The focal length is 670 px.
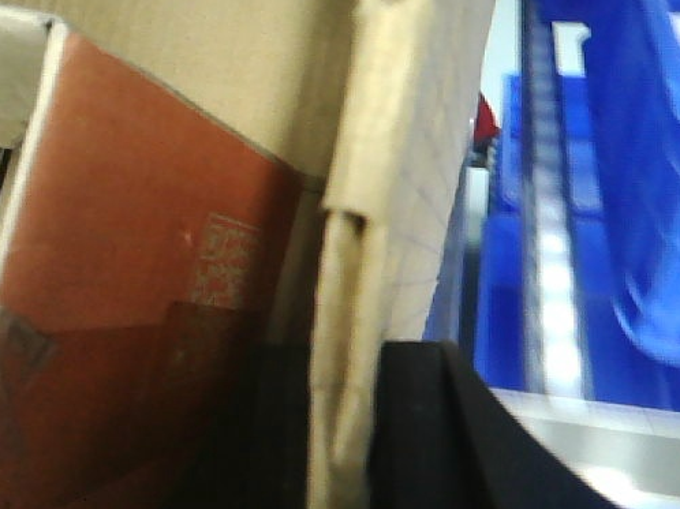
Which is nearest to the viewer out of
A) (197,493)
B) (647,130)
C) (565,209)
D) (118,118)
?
(197,493)

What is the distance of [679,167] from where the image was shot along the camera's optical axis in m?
0.36

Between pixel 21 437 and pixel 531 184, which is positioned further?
pixel 531 184

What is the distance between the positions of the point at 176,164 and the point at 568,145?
0.56 metres

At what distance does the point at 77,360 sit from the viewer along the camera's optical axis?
10.2 centimetres

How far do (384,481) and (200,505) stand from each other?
21mm

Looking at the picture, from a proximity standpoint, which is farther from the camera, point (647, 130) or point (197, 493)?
point (647, 130)

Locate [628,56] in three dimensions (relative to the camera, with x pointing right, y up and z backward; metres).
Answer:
(0.210, 0.144, -0.483)

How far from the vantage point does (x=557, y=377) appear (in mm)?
447

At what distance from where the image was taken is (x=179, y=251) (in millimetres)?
127

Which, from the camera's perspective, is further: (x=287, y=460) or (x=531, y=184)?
(x=531, y=184)

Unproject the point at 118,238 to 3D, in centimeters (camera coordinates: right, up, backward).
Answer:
(-3.5, 0.3, -10.7)

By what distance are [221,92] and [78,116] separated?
0.20 meters

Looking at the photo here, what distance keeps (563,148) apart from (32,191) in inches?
23.20

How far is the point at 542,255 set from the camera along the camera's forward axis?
517 mm

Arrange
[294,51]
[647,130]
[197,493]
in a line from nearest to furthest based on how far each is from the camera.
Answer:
[197,493], [294,51], [647,130]

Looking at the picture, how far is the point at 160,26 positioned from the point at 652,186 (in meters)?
0.30

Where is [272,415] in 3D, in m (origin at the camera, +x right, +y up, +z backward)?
(-0.009, -0.021, -0.092)

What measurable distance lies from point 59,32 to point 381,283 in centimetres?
5.5

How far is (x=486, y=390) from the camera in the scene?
0.10 meters

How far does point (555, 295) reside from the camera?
0.49 metres

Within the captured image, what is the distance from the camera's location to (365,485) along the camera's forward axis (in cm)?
8.3

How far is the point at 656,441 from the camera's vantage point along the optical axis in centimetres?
42.2
